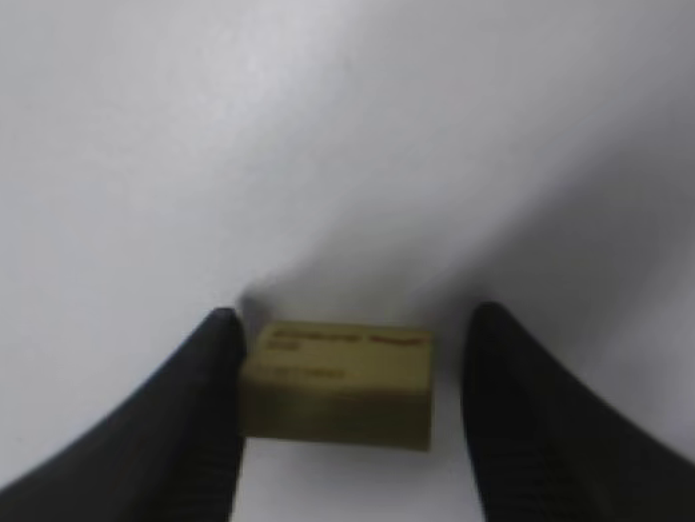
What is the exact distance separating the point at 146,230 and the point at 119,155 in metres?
0.01

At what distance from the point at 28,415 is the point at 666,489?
4.80 inches

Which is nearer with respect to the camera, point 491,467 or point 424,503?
point 491,467

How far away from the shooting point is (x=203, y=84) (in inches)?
4.32

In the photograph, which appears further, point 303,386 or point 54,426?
point 54,426

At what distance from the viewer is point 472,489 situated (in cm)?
12.8

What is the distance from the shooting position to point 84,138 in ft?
0.38

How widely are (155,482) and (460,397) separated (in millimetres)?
65

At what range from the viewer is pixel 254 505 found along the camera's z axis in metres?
0.14

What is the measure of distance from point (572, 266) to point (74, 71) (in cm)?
9.1

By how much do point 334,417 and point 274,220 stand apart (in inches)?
1.38

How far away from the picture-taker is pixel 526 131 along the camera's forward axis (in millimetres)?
103

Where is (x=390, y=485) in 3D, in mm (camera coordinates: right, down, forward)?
(8, 43, 131)

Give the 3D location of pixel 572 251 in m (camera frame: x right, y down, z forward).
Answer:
(0.038, -0.002, 0.109)

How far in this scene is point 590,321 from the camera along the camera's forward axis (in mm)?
112

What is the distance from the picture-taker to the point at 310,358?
0.364 ft

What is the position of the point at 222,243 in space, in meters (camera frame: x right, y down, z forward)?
(-0.023, -0.003, 0.119)

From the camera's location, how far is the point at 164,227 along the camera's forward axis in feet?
0.39

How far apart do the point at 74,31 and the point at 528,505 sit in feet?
0.33

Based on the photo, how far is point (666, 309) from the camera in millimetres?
109

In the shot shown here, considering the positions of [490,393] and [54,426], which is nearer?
[490,393]
